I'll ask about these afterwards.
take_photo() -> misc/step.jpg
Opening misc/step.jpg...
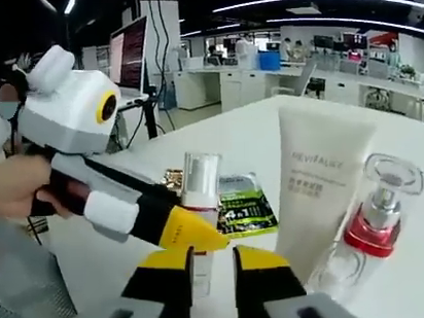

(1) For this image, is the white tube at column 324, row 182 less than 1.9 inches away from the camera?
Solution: no
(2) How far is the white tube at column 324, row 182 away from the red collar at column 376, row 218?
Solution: 1.6 inches
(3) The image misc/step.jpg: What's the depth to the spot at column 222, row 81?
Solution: 119.4 inches
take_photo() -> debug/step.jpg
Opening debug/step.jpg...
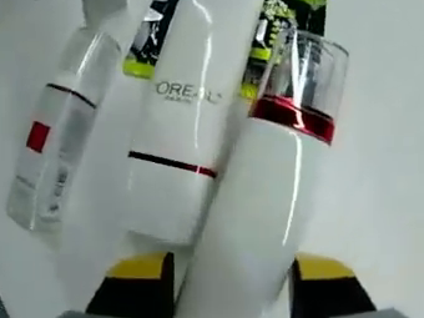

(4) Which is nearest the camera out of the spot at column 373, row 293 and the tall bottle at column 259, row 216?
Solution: the tall bottle at column 259, row 216
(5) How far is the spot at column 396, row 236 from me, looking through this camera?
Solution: 4.7 inches
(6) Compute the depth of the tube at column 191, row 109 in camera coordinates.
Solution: 4.4 inches
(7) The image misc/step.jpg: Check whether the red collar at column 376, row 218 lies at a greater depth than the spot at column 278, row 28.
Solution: no
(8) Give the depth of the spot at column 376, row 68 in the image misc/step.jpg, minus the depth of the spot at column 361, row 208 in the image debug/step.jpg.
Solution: 118.0 inches
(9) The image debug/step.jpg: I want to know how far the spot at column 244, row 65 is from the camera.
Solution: 4.8 inches
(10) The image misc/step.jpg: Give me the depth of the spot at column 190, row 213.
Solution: 5.5 inches
